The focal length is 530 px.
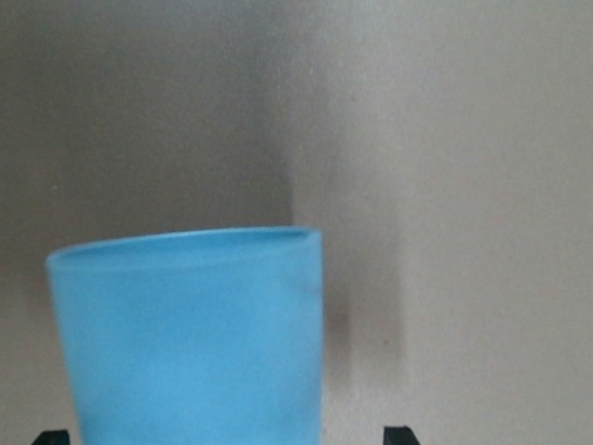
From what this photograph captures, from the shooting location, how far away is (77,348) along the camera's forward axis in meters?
0.133

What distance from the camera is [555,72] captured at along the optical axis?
0.197 meters

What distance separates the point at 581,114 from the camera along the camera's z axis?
0.198m

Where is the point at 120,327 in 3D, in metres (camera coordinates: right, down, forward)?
(-0.043, 0.025, 0.125)

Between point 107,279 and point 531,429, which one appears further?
point 531,429

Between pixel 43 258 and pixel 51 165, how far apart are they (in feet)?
0.109

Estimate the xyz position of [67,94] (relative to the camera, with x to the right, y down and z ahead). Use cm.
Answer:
(-8.1, -4.5, 18.6)

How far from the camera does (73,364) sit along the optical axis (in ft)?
0.442

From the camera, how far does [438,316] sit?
19.4 centimetres

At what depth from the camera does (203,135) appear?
0.618 feet

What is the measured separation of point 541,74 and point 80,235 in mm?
174

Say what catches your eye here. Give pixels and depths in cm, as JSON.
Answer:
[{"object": "cup", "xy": [185, 385], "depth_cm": 12.5}]

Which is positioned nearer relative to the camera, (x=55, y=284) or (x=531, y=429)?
(x=55, y=284)

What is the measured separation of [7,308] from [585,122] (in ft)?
0.716

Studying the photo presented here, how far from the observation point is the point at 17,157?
18.3cm

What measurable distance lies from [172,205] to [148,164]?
1.7cm

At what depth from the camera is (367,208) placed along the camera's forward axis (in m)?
0.193
